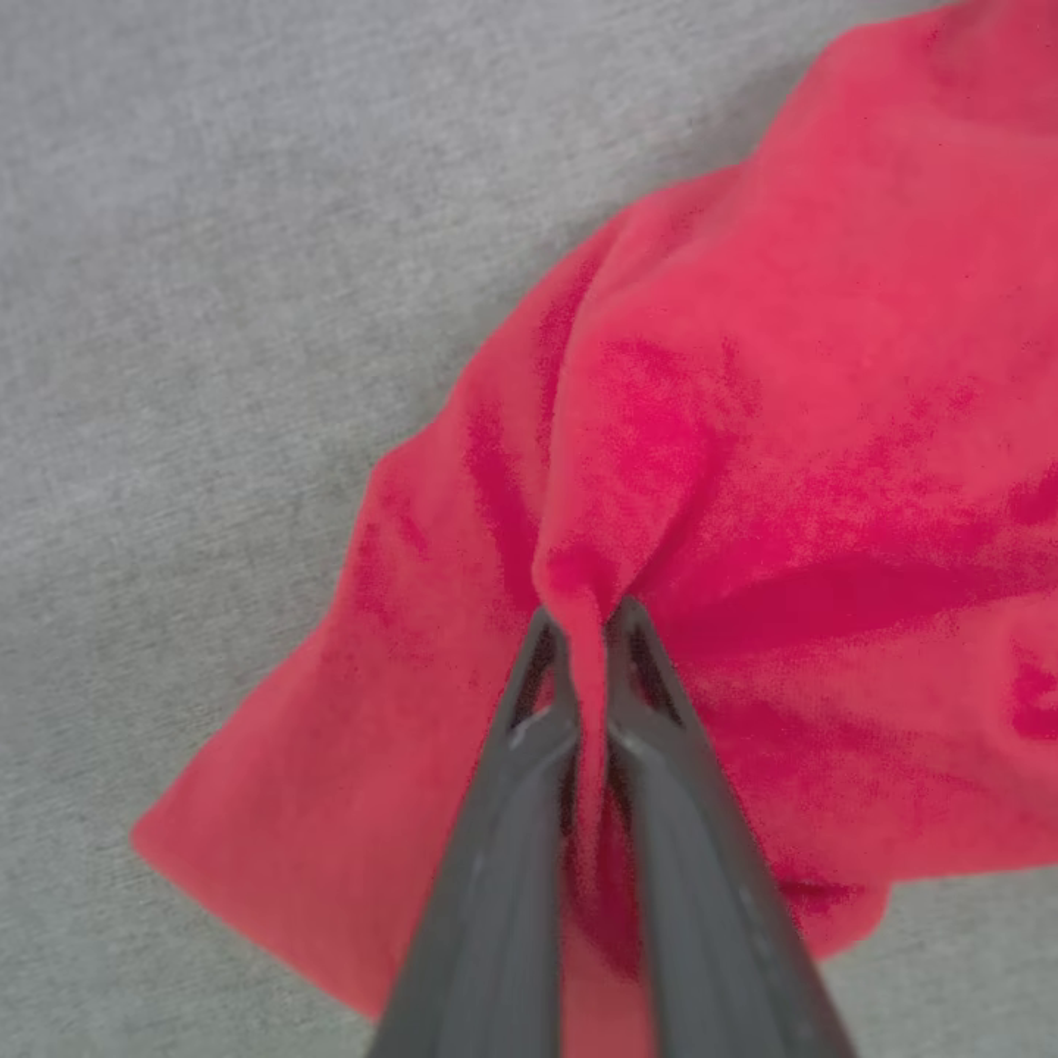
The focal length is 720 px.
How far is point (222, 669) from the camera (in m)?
0.153
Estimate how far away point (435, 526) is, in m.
0.138
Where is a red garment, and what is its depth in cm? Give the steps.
Pixel: (1013, 401)
Edges: (749, 160), (982, 870)
Size in the image = √((982 − 749)² + (870 − 160)²) = 747 px
True size ≈ 14.3 cm
Distance = focal length × true size ÷ size in the image = 720 × 14.3 ÷ 747 = 13.8 cm
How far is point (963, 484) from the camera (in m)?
0.139
